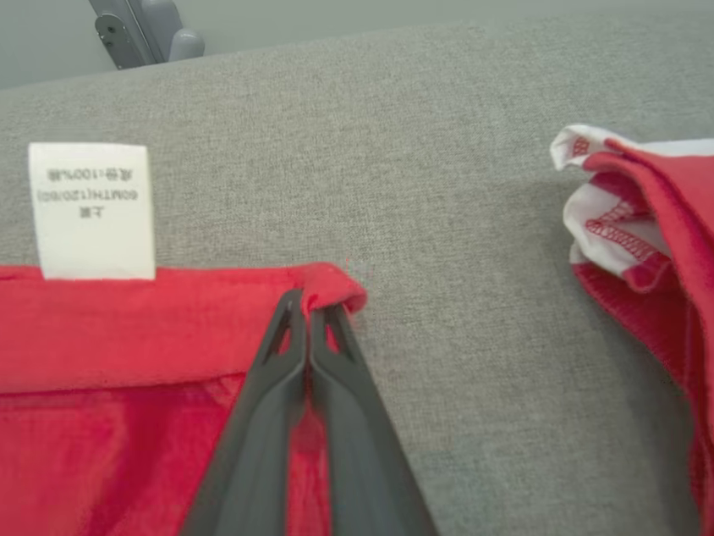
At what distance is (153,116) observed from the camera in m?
0.206

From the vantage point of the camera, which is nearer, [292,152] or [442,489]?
[442,489]

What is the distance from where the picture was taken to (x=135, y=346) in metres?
0.134

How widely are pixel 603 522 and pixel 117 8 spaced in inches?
24.59

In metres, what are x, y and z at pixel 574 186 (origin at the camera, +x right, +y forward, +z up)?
(0.092, 0.193, 0.035)

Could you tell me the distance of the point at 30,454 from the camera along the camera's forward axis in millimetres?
118

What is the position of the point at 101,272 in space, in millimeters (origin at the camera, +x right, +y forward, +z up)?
(-93, 140, -2)

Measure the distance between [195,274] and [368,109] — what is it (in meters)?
0.123

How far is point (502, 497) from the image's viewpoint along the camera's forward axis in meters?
0.137

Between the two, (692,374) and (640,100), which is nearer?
(692,374)

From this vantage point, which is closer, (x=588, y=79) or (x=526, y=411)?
(x=526, y=411)

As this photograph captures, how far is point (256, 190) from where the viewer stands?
184mm

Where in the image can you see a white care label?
(90, 209)

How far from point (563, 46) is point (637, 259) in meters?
0.162

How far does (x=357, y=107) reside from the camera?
0.214m

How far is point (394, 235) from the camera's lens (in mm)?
177

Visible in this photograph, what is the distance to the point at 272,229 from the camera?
17.5cm

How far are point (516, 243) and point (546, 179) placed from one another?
37mm
